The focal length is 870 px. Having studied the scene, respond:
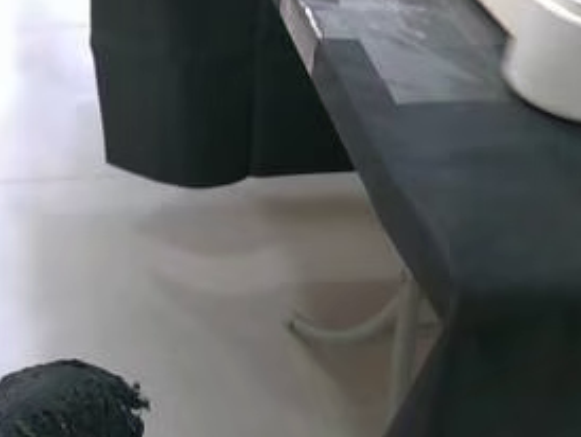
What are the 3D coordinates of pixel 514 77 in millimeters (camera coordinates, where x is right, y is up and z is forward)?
(90, 56, 350)

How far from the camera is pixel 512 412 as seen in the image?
0.905 feet

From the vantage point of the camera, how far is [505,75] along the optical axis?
1.183 feet

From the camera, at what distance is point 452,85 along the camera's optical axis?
353 millimetres

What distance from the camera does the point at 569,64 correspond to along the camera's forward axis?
32.6 cm

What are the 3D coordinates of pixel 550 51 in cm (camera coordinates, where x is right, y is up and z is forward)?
(9.8, 6.2, 32.9)

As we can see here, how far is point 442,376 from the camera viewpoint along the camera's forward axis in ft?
0.87

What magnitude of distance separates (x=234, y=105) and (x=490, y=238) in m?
0.76

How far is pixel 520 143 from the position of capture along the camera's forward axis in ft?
1.05

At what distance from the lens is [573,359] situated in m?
0.27

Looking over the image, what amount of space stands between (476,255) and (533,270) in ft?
0.06

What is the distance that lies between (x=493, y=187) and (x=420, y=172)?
0.03 meters

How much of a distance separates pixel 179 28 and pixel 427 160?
682 millimetres

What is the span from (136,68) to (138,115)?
0.188 ft

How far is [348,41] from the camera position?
376 millimetres

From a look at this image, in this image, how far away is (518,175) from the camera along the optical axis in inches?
11.95

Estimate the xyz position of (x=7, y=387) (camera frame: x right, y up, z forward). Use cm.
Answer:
(-2.9, -1.7, 8.8)
